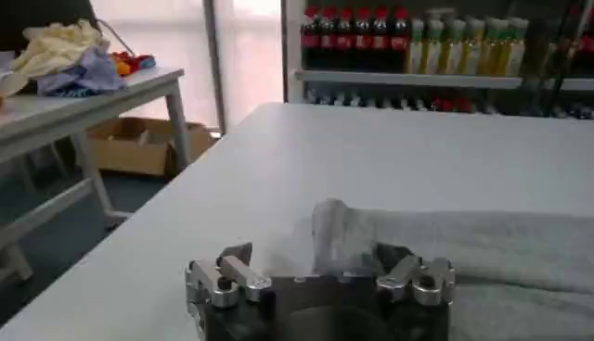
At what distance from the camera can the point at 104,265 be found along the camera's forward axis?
242 millimetres

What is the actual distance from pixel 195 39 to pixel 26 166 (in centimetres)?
143.3

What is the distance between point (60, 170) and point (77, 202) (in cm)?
61.7

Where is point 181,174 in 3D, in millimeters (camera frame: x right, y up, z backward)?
(-144, 0, -377)

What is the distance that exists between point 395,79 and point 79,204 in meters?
1.75

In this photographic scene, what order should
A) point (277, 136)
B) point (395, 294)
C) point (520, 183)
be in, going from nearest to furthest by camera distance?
point (395, 294)
point (520, 183)
point (277, 136)

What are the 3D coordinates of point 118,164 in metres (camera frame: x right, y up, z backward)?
(-1.111, 0.062, -1.882)

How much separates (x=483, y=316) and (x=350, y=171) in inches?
8.46

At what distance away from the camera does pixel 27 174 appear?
6.577ft

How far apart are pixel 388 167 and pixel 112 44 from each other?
2.43 meters

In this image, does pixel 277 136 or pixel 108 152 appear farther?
pixel 108 152

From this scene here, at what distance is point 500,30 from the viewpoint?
44.40 inches

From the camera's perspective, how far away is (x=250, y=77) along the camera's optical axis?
2.03 meters

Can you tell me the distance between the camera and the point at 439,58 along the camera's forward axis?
3.968ft

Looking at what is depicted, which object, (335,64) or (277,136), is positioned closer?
(277,136)

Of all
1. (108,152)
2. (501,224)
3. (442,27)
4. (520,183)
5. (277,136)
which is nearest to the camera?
(501,224)

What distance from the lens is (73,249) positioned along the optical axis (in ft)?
4.48

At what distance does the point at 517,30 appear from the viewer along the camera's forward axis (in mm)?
1120

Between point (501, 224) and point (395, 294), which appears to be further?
point (501, 224)

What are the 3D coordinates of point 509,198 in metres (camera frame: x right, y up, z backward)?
(0.226, -0.026, -0.324)

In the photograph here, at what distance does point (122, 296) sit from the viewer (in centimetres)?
21.6

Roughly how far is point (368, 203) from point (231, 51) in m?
1.92

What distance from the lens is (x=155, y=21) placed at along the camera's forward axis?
200.4 centimetres
